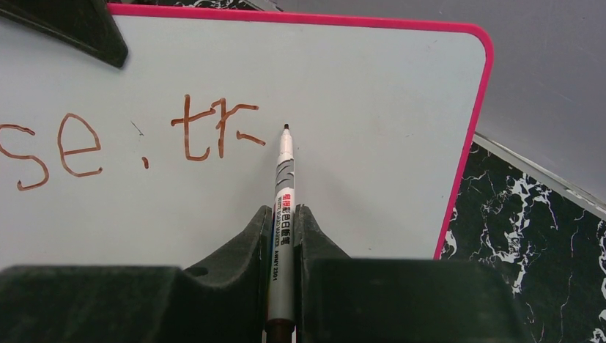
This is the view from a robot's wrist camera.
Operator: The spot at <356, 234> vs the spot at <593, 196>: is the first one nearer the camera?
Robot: yes
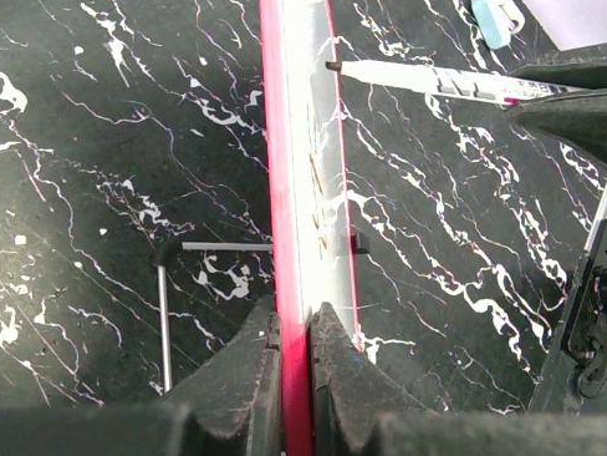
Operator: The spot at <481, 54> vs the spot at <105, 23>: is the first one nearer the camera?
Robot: no
